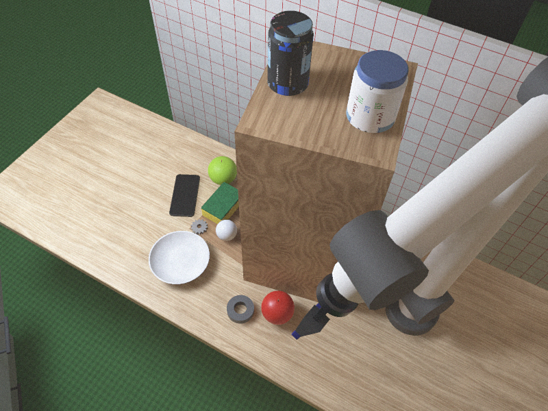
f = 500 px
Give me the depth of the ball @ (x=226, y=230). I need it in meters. I'd say 1.30 meters.
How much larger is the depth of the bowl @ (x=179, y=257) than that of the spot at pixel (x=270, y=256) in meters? Something like 0.18 meters.
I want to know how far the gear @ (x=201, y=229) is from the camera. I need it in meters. The depth is 1.35 meters.
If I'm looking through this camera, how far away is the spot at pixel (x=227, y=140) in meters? Its depth is about 2.12 meters.
